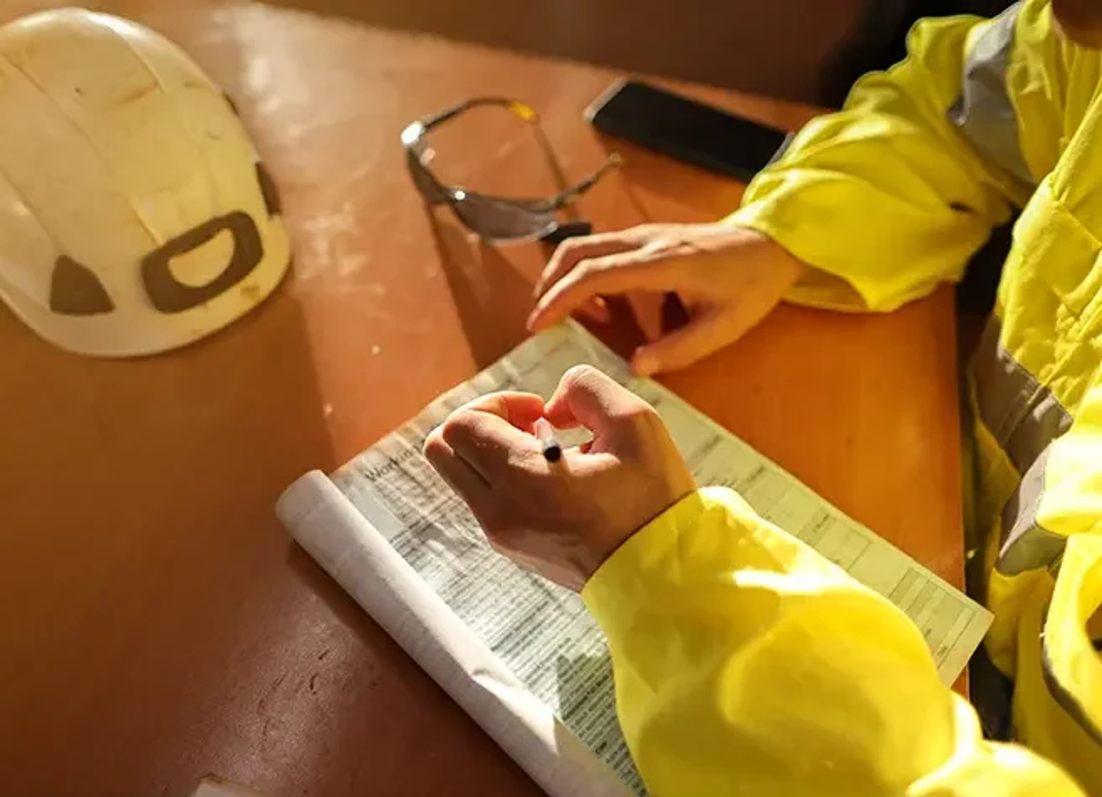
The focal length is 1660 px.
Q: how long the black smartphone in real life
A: Best guess, 138 mm.
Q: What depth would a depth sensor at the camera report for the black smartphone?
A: Roughly 1216 mm from the viewpoint.
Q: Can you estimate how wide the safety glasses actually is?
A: The safety glasses: about 117 mm.
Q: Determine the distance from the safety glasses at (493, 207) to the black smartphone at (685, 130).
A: ~166 mm
